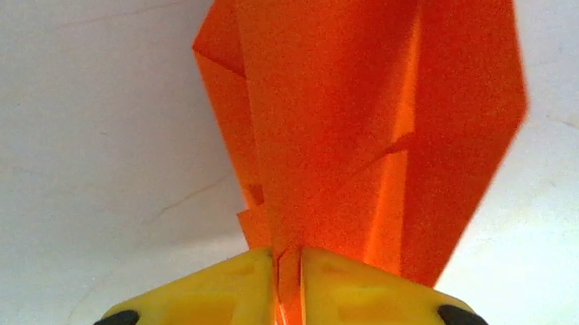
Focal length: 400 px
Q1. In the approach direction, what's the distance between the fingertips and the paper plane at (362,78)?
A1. 0.8 inches

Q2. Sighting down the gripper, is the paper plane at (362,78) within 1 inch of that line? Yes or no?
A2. no

